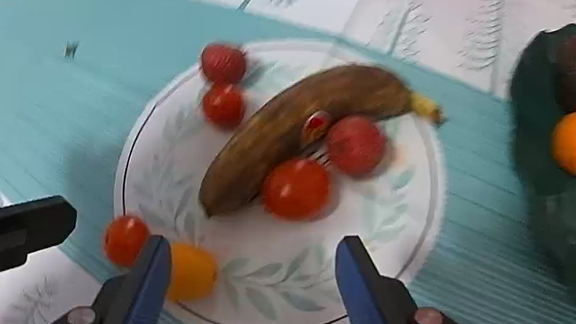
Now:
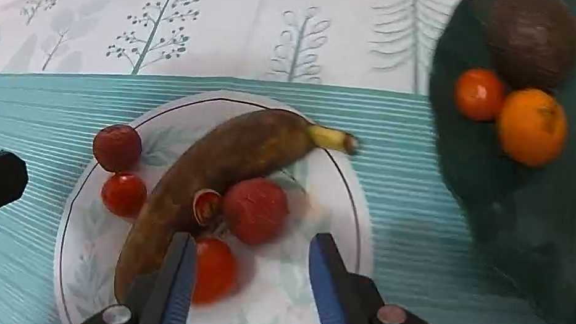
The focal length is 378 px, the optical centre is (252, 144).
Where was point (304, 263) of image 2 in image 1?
[384, 205]
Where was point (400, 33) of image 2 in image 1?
[486, 45]
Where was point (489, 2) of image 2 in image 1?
[561, 41]
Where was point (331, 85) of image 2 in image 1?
[425, 67]
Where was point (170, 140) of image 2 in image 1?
[274, 72]
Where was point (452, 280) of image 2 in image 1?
[502, 249]
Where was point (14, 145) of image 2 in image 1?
[93, 43]
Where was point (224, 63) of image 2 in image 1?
[332, 23]
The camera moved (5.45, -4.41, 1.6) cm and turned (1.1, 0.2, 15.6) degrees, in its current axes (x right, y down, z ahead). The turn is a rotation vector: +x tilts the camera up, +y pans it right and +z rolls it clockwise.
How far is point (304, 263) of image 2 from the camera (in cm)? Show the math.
Same point in image 1: (384, 205)
Lens distortion: too large to triangulate
Depth by eye ≈ 18.5 cm
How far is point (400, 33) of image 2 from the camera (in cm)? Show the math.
Same point in image 1: (486, 45)
Lens distortion: too large to triangulate
Depth by eye ≈ 23.4 cm
